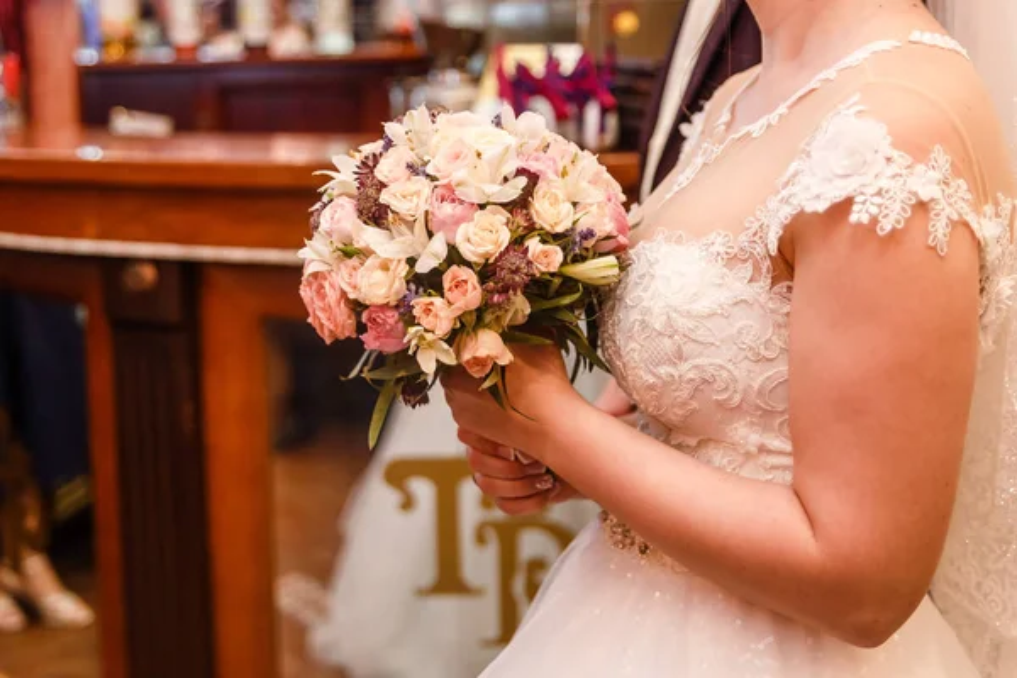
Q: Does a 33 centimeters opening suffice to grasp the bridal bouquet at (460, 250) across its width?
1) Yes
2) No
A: 1) Yes
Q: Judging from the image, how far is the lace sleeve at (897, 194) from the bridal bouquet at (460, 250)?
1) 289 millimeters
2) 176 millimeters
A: 1) 289 millimeters
